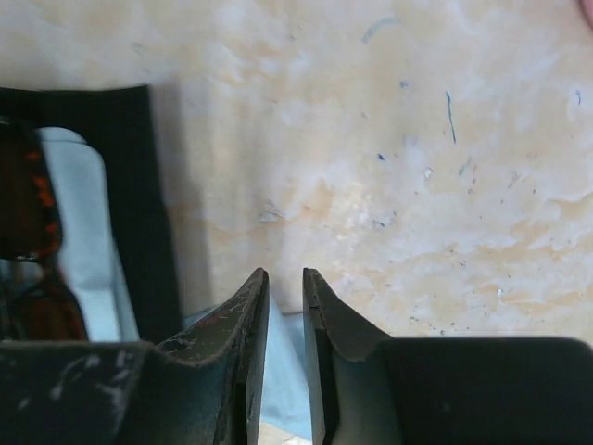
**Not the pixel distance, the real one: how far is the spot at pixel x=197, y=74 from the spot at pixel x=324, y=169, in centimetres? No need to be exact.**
7 centimetres.

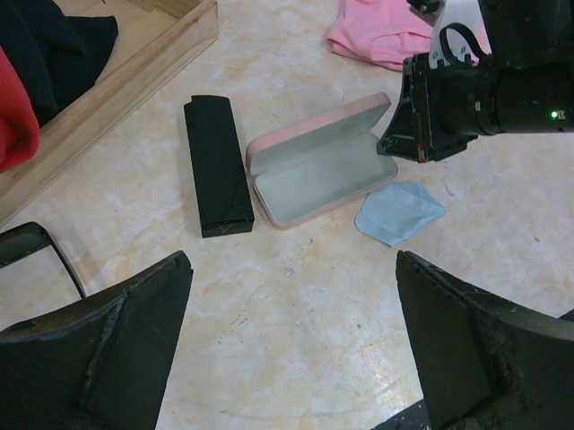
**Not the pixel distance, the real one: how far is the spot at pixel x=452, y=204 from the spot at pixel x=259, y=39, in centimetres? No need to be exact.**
35 centimetres.

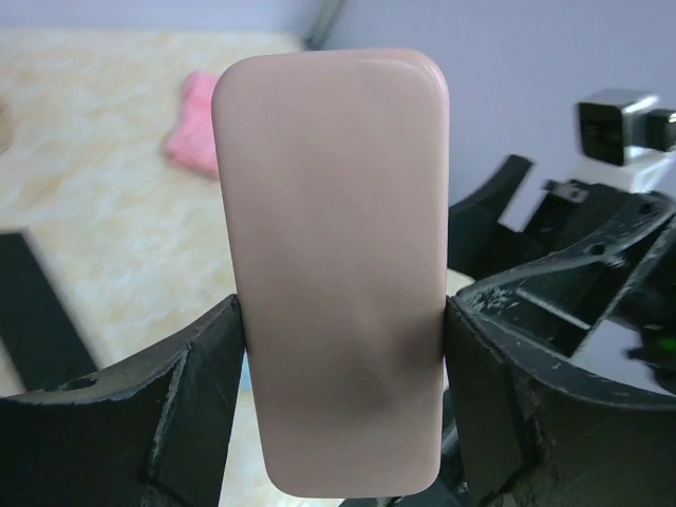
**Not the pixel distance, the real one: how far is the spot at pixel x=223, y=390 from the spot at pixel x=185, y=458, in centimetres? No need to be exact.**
3 centimetres.

